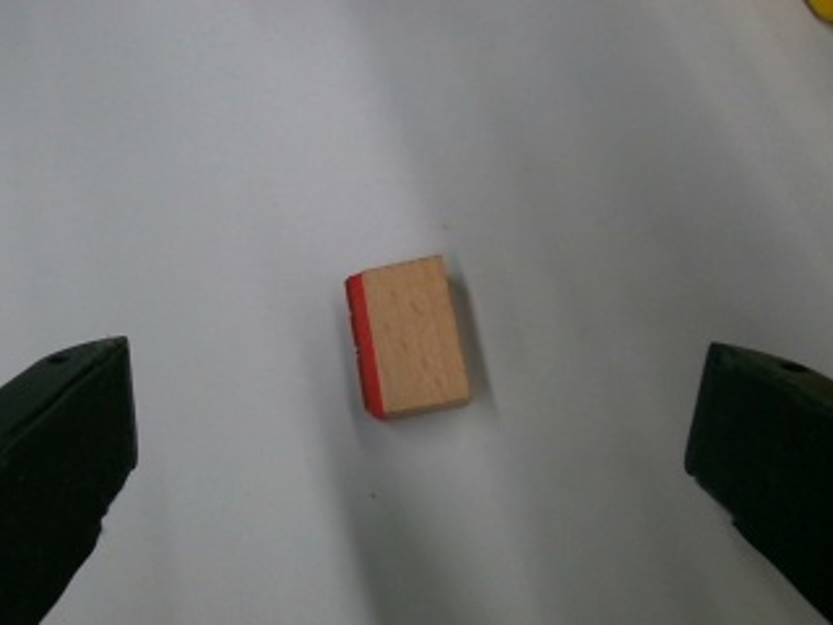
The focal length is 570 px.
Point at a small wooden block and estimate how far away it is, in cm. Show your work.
Position in the image: (412, 376)
Opposite edges: (391, 268), (420, 411)
Apparent span = √((420 - 391)² + (411 - 268)²) = 146 px
Real span ≈ 3.5 cm
Distance = focal length × real span / apparent span = 570 × 3.5 / 146 = 13.7 cm
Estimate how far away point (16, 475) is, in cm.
6.1
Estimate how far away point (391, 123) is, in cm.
16.6
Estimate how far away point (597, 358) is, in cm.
14.1
